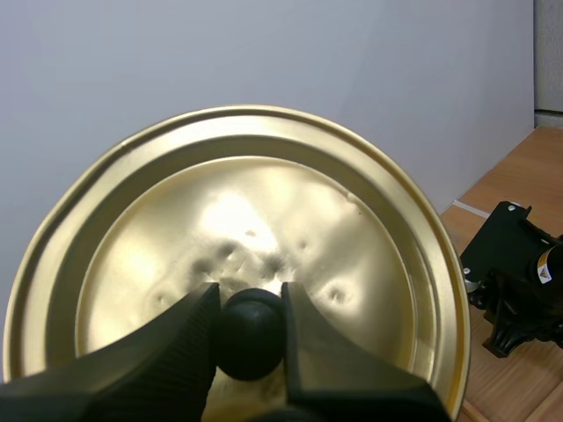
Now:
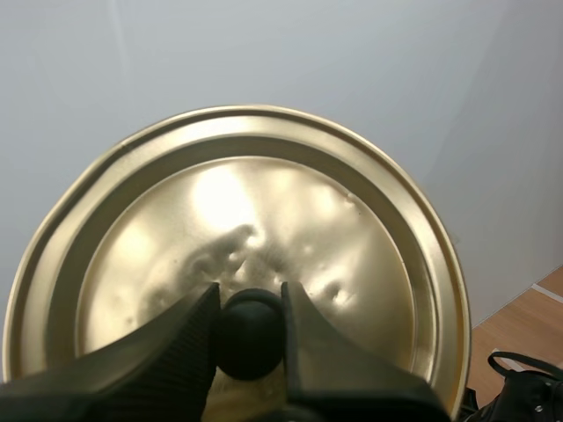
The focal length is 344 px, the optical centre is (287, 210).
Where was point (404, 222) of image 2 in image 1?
moved
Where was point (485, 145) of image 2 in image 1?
[412, 45]
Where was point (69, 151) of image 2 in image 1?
out of view
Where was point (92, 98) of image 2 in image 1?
out of view
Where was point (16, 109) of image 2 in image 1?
out of view
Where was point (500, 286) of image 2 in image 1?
hidden
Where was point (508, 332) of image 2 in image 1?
hidden
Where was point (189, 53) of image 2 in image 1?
out of view
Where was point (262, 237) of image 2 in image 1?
moved
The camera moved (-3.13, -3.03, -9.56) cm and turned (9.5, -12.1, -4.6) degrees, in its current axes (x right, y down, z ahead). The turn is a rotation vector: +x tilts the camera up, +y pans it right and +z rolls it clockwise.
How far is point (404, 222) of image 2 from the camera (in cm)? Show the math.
Match in image 1: it moved, so can't triangulate
Estimated depth ≈ 14.0 cm
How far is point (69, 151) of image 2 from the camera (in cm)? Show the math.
Match in image 1: out of view, so can't triangulate
Estimated depth ≈ 37.5 cm
